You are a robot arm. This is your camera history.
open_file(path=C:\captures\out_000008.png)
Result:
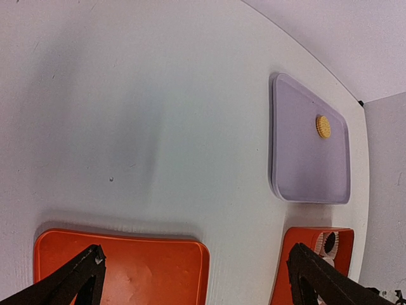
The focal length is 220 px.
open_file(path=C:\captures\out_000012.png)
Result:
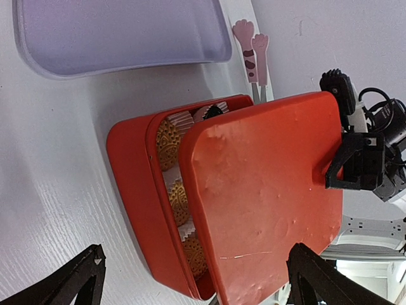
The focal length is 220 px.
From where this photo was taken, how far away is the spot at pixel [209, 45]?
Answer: Approximately 29.5 cm
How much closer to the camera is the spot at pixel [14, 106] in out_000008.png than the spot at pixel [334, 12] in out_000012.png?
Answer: 24.8 cm
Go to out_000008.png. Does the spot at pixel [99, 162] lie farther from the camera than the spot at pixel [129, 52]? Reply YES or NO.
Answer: NO
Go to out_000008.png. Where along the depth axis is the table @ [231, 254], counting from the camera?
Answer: Approximately 25.6 cm
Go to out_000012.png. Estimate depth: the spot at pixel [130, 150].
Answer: Approximately 14.6 cm
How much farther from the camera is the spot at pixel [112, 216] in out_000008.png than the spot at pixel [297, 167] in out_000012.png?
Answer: 2.7 cm
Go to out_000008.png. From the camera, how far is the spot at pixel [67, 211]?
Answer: Approximately 17.4 cm
